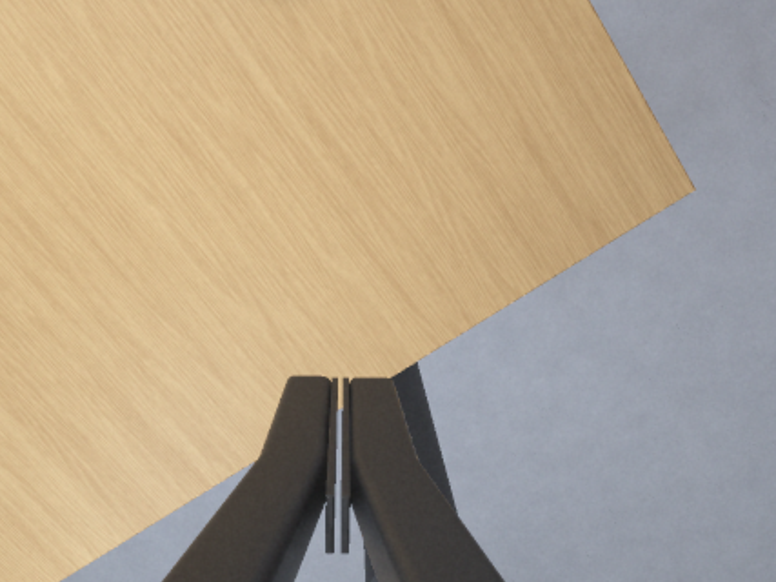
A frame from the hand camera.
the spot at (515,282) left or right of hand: Right
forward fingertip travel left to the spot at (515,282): 25 cm
